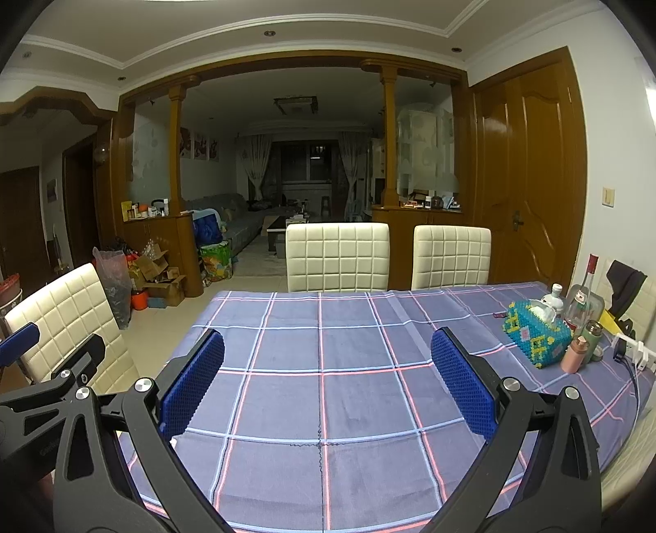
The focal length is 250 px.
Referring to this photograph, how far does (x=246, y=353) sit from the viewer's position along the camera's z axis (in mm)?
530

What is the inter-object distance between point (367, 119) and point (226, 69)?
351.0cm

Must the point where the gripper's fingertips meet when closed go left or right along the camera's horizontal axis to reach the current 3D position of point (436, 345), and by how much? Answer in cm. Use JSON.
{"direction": "right", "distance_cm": 5.4}

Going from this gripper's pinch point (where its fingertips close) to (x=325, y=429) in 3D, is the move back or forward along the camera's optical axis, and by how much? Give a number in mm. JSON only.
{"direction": "forward", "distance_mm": 218}

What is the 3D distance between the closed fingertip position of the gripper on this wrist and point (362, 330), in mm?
526

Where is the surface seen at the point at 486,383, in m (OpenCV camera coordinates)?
(0.061, 0.046, 0.074)

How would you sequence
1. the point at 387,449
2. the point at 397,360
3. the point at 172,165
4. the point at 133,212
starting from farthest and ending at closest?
the point at 133,212 > the point at 172,165 > the point at 397,360 > the point at 387,449

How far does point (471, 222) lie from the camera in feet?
6.799

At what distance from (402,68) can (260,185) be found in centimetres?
387.6

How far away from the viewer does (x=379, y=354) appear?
0.534 m

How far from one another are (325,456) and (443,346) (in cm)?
31.8

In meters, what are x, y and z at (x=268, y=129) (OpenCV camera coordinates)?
(-1.241, -2.803, 4.711)

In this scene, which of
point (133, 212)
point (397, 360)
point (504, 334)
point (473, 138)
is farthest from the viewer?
point (133, 212)

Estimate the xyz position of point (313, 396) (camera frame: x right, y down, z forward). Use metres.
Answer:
(-0.025, 0.245, 0.420)

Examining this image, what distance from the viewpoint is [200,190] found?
3.995 meters

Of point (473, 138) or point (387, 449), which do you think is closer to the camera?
point (387, 449)

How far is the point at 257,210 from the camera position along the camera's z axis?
203.01 inches

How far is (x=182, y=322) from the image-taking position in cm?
192.1

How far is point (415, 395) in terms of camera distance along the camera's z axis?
0.410m

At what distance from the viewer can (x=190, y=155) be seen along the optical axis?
349.7 centimetres

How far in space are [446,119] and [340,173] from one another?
117.63 inches

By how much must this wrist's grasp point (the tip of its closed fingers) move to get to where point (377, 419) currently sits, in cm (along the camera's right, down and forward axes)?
(8.5, 22.9, 23.5)

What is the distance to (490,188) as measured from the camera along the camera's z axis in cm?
174.5

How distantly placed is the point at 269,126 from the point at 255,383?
17.521 ft

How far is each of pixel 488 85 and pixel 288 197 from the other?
4.232m

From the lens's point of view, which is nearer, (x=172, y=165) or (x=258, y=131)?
(x=172, y=165)

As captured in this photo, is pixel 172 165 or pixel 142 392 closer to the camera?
pixel 142 392
